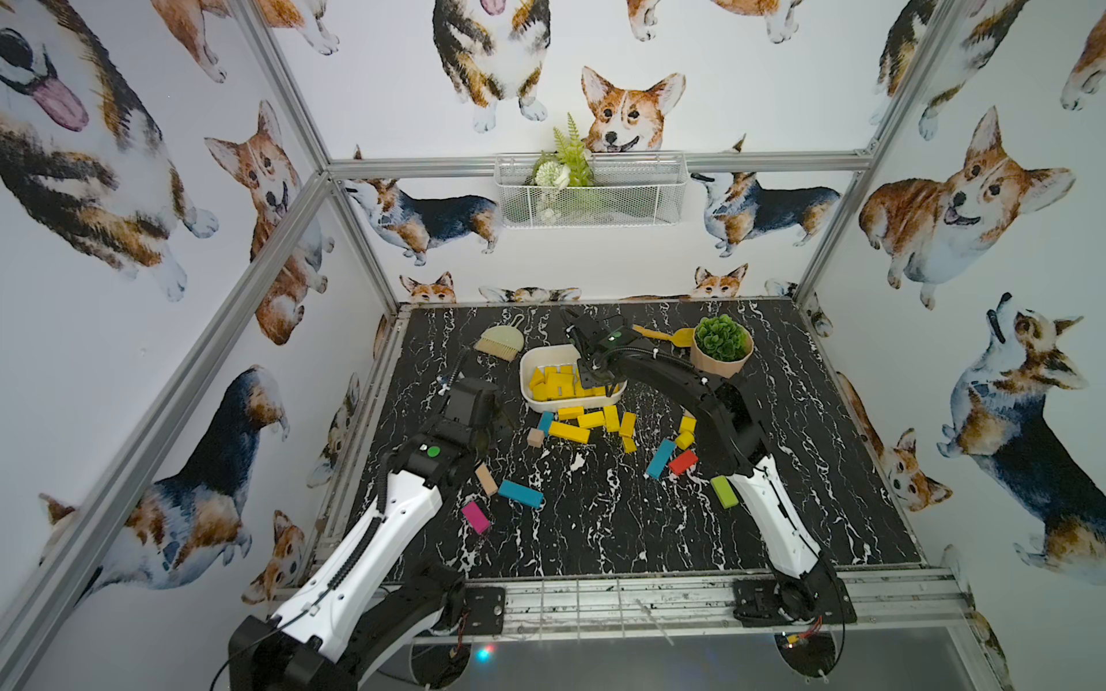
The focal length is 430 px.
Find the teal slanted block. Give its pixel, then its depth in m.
(659, 458), 0.929 m
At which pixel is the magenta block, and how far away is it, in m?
(472, 512), 0.861 m
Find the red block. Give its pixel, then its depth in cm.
(681, 464), 92.7 cm
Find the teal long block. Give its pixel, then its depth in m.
(524, 494), 0.880 m
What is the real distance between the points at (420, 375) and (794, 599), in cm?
90.2
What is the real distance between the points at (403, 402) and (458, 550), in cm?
38.4
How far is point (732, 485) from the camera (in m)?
0.65
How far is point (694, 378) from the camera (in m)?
0.65
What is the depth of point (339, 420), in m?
0.99
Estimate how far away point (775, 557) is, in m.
0.67
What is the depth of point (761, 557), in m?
0.81
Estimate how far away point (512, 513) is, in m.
0.86
